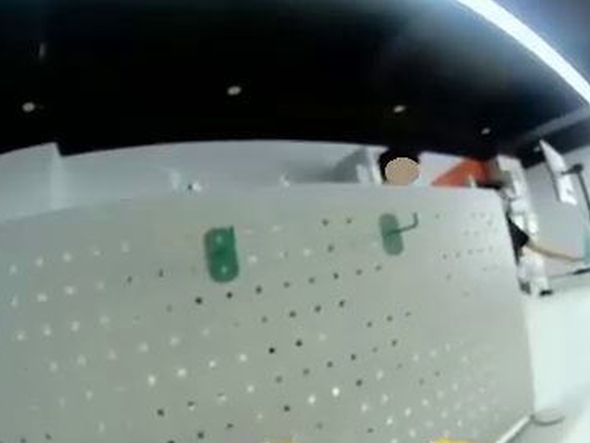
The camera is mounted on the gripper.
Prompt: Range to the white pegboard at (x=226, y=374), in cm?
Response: 25.4

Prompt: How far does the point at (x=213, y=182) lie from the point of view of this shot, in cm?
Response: 287.9

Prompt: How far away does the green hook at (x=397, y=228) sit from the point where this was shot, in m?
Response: 0.366

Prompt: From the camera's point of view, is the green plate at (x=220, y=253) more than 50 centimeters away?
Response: no

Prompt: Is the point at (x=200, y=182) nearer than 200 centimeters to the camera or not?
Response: no

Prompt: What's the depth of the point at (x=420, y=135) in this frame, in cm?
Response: 370.4

